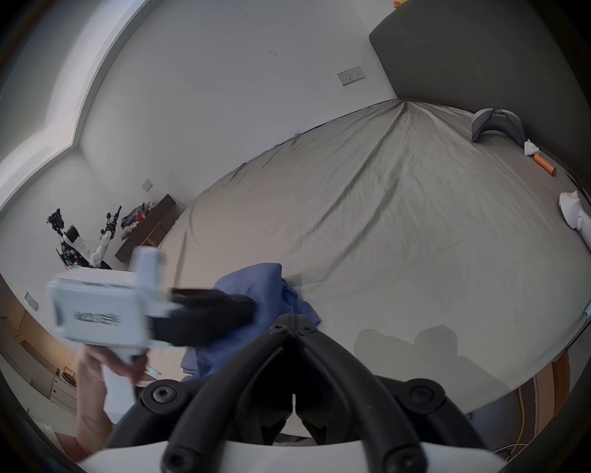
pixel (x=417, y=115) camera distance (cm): 56
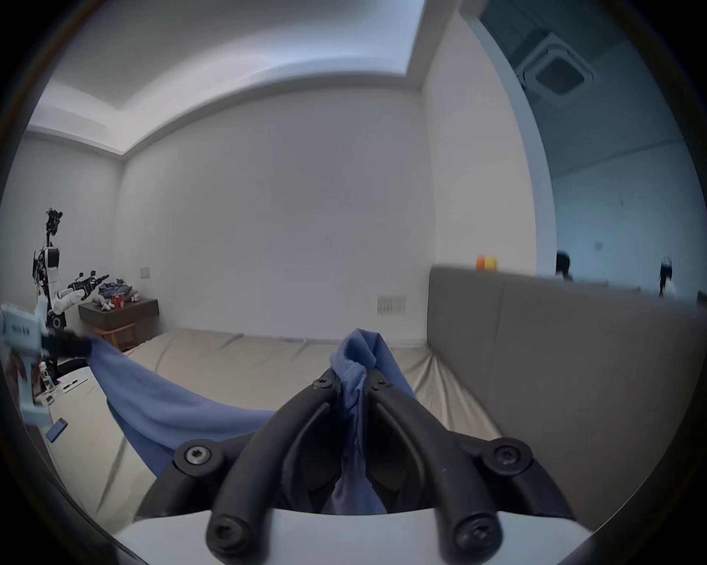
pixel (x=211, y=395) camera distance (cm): 66
